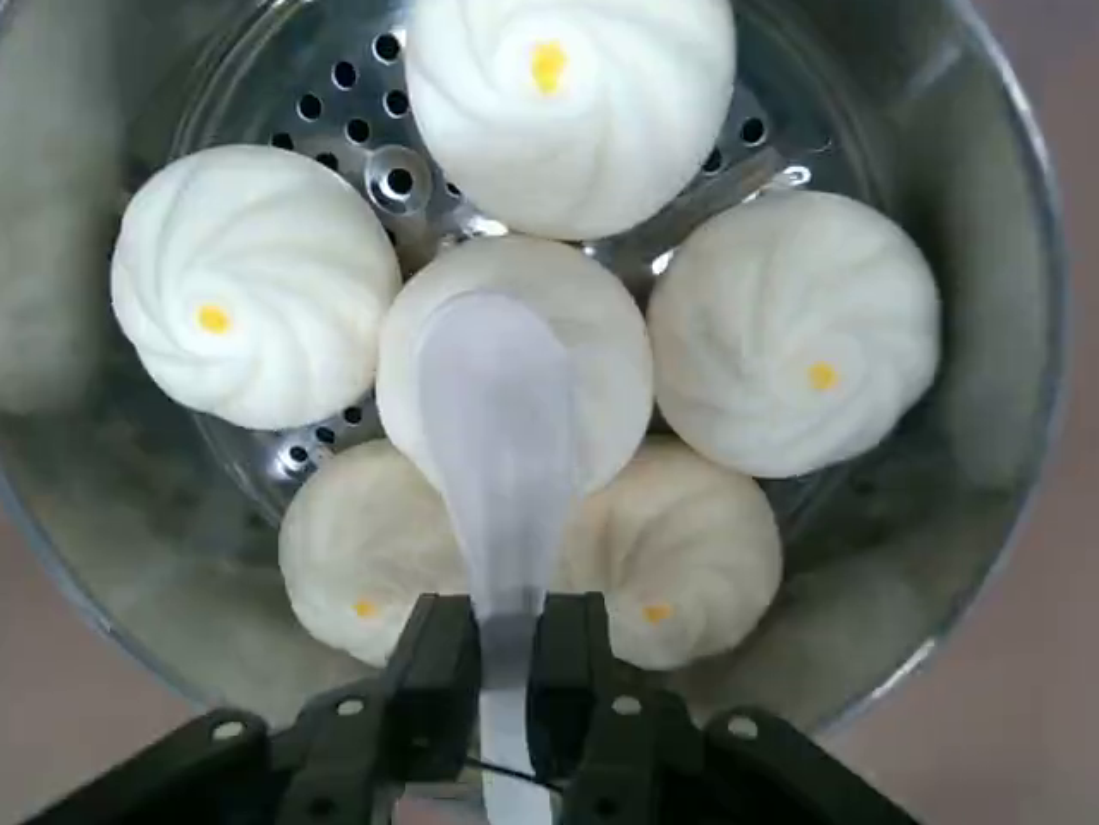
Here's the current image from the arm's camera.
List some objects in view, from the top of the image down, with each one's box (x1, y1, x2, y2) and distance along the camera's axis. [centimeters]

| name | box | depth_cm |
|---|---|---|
| white steamed bun | [407, 0, 735, 239] | 14.3 |
| stainless steel pot | [0, 0, 1066, 727] | 20.8 |
| white steamed bun | [112, 146, 400, 430] | 16.4 |
| white steamed bun | [647, 192, 939, 478] | 15.9 |
| white steamed bun | [376, 237, 653, 493] | 17.1 |
| white steamed bun | [565, 438, 783, 670] | 19.2 |
| white steamed bun | [280, 440, 469, 667] | 20.0 |

